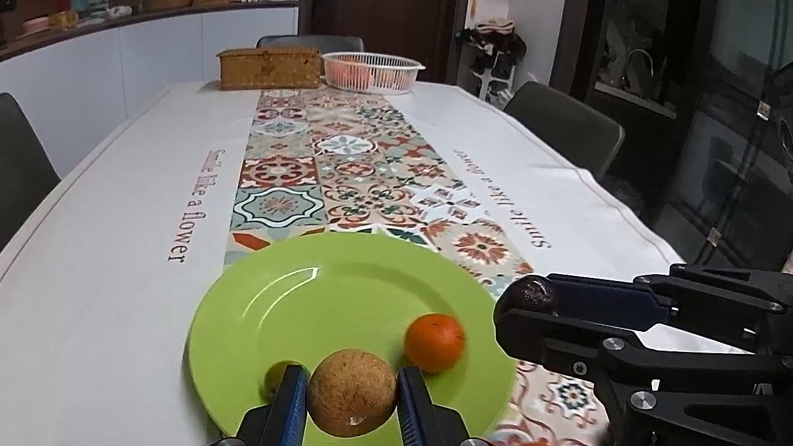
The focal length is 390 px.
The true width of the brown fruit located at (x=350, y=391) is 26 millimeters.
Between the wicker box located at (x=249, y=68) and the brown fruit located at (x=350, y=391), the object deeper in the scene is the wicker box.
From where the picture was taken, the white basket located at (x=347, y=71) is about 853 millimeters away.
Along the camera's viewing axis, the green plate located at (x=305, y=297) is 293 millimeters out.
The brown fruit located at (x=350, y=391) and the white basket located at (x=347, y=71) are 922 millimeters apart.
